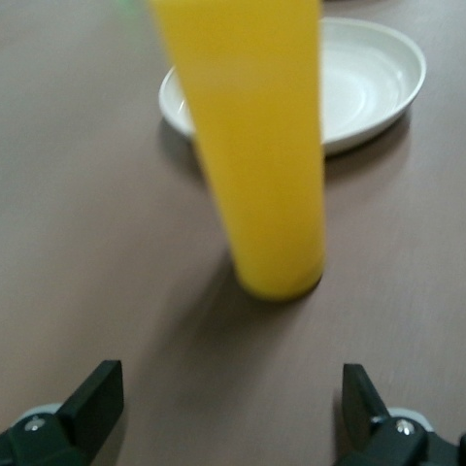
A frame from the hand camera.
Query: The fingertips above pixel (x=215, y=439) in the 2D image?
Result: Yes
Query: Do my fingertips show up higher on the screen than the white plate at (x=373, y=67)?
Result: No
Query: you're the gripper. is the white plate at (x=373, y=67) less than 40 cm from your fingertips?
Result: Yes
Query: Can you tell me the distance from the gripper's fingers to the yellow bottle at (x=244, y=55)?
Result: Approximately 5.0 in
